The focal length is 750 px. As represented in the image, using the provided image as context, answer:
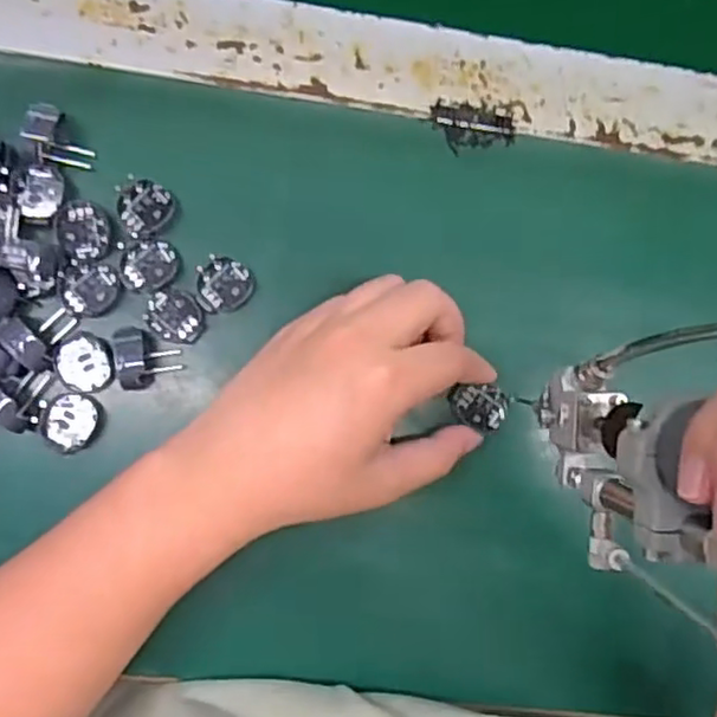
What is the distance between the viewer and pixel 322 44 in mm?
386

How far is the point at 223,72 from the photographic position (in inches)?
14.98

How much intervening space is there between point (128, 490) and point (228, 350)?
9.0 cm

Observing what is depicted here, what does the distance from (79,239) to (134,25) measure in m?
0.113

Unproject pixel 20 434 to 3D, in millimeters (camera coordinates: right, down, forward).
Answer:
(-161, 36, 358)

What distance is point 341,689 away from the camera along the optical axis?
1.179ft

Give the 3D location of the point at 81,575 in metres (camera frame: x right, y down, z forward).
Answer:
(-0.112, 0.088, 0.305)

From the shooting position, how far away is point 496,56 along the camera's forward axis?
1.302 ft

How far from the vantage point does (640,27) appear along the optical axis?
0.495m

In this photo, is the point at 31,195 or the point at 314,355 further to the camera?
the point at 31,195

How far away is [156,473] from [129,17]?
0.229 metres

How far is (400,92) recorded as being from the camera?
1.281ft

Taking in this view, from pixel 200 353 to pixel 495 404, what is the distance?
151mm

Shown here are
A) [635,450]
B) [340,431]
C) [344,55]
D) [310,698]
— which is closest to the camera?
[635,450]

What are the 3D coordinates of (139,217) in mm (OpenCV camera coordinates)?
(-106, -69, 365)

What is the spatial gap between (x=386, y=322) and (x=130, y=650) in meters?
0.186

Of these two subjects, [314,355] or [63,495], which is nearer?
[314,355]

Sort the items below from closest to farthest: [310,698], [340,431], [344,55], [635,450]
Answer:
[635,450]
[340,431]
[310,698]
[344,55]

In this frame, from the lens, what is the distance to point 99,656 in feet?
1.053

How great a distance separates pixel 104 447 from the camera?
1.221ft

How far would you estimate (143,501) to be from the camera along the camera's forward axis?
31.5 cm

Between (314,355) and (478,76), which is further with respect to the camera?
(478,76)

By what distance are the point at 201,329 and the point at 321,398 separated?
0.303ft
